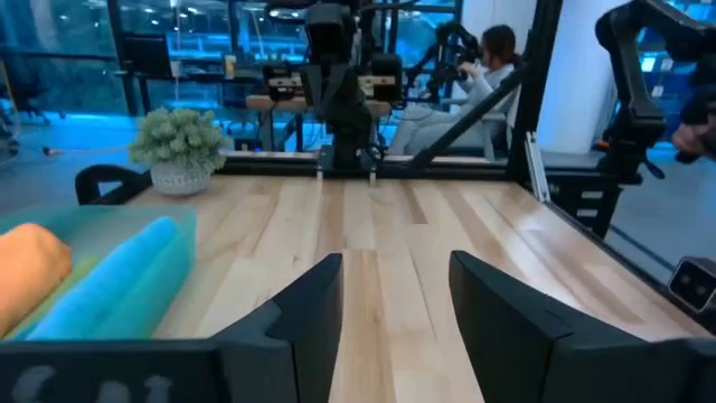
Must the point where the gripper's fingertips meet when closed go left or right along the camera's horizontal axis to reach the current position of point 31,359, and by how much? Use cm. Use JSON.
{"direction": "left", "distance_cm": 4.2}

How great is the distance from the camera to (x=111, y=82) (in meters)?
3.617

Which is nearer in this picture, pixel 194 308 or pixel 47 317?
pixel 47 317

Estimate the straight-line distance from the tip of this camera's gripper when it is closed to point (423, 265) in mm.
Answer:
343

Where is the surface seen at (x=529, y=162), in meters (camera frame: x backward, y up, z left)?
(-0.724, 0.085, -0.338)

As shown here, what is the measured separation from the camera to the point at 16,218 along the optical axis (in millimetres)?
391

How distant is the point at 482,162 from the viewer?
2.686 ft

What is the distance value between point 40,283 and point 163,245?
0.321 ft

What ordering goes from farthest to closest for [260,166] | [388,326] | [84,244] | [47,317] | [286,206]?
[260,166] → [286,206] → [84,244] → [388,326] → [47,317]

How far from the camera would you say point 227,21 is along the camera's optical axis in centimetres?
326.4

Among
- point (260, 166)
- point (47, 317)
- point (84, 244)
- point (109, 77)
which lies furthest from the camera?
point (109, 77)

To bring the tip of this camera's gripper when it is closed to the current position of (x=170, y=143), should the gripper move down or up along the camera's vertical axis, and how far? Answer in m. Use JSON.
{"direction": "up", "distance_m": 0.118}

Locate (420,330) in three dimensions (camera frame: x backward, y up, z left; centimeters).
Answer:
(-33.7, -11.7, -5.5)

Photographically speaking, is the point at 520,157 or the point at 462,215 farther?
the point at 520,157

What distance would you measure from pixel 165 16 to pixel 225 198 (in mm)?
3521

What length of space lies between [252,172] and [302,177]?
107 mm

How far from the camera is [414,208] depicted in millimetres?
607

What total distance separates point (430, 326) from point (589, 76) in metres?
4.110

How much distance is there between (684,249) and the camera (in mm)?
2285

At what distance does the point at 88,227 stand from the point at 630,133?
95.2 cm

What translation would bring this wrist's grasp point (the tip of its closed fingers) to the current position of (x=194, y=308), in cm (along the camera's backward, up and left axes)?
(-23.9, -8.1, 17.2)

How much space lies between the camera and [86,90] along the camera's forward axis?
364.9 centimetres

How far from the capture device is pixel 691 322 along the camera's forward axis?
14.66 inches

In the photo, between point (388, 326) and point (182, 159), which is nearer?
point (388, 326)

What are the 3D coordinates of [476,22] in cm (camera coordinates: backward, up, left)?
(-346.1, 175.4, -110.6)

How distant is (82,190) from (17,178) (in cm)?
294.0

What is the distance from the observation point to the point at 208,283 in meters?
0.386
